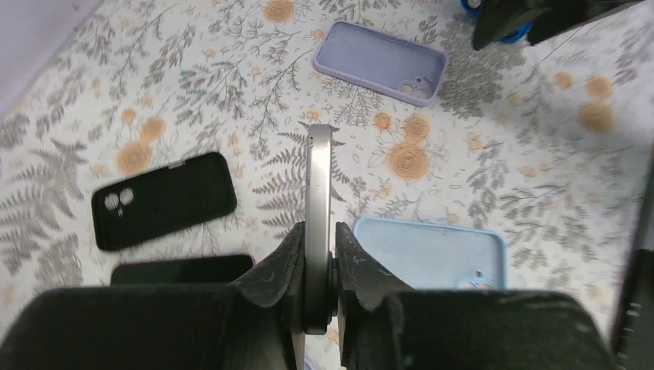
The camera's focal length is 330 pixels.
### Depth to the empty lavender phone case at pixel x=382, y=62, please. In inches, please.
~15.8in.

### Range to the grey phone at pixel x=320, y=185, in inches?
~4.2in.

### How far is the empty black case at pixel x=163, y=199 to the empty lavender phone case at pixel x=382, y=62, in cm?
~29.8cm.

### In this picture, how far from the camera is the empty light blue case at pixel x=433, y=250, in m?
~0.336m.

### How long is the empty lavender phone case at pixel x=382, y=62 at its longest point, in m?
~0.155m.

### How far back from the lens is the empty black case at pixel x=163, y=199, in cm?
~36.0cm.

